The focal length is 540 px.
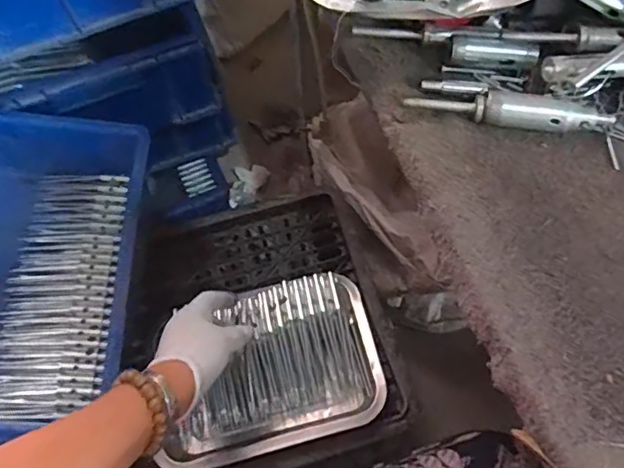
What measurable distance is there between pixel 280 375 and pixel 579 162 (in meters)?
0.40

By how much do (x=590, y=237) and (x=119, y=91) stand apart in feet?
1.89

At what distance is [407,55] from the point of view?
0.43 m

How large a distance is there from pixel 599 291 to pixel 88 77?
604mm

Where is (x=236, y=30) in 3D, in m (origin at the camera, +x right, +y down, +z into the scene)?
(-0.161, -0.438, 1.156)

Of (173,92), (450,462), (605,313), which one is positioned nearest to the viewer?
(605,313)

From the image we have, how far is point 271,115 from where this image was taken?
1.20 metres

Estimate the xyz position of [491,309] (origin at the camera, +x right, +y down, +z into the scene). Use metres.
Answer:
(0.111, 0.046, 0.328)

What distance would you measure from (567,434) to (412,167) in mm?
194

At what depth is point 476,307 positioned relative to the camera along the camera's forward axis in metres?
0.34

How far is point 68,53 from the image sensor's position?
66.7 cm

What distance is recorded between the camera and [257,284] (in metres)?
0.71

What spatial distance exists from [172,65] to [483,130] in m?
0.45

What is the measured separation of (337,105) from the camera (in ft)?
2.80

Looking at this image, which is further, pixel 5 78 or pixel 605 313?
pixel 5 78

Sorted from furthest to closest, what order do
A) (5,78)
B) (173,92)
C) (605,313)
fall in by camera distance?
1. (173,92)
2. (5,78)
3. (605,313)

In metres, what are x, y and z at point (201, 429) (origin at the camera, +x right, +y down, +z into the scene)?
(-0.123, 0.219, 0.621)

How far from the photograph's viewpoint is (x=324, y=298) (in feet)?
2.07

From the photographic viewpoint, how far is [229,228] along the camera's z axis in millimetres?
745

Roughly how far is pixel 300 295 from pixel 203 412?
169 mm

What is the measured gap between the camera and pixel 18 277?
649mm

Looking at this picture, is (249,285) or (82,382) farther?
(249,285)

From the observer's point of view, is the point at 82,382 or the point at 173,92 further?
the point at 173,92
